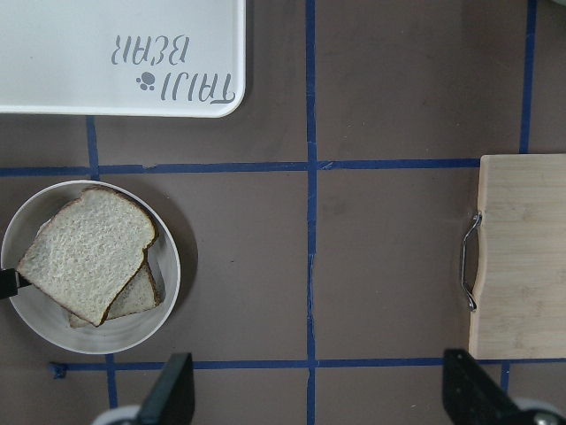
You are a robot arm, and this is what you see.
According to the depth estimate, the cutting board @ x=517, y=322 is 475 mm from the camera.
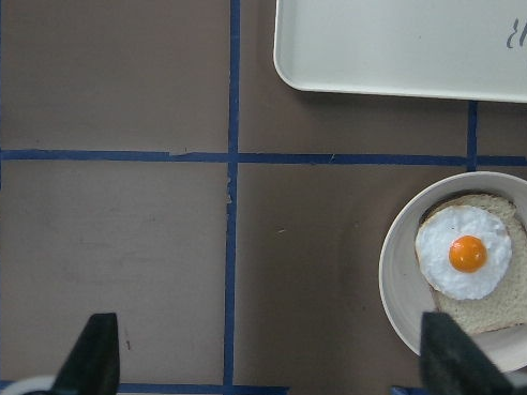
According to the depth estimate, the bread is 483 mm from the camera.
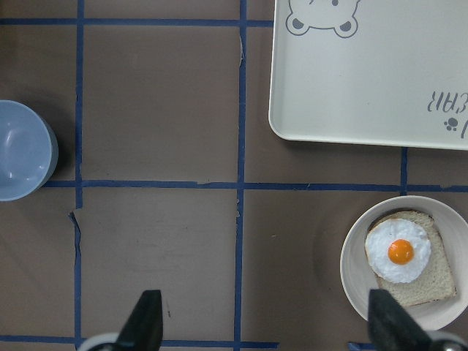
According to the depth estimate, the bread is 483 mm from the camera.
